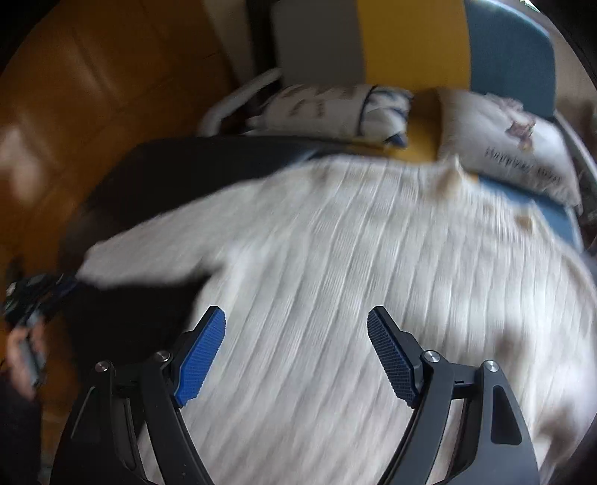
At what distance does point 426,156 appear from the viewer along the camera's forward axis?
0.492 meters

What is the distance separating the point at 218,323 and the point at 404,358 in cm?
8.7

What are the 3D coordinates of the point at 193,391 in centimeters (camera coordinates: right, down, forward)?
(-3.7, 5.1, 6.6)

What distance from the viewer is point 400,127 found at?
484mm

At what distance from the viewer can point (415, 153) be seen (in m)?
0.505

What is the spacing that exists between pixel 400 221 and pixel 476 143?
18.59 inches

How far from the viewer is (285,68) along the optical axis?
761 mm

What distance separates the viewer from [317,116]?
0.583 m

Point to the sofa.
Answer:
(410, 49)

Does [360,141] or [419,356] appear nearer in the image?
[419,356]

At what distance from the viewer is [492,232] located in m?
0.168

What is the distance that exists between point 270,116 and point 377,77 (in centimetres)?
41.5

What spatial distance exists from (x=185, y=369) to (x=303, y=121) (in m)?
0.697

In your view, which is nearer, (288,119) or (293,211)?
(293,211)

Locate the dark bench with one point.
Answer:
[194,168]

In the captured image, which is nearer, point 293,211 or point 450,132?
point 293,211

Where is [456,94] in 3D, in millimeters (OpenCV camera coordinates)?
(487, -471, 437)

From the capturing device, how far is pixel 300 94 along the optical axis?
614 mm

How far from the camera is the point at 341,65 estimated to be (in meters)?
0.638
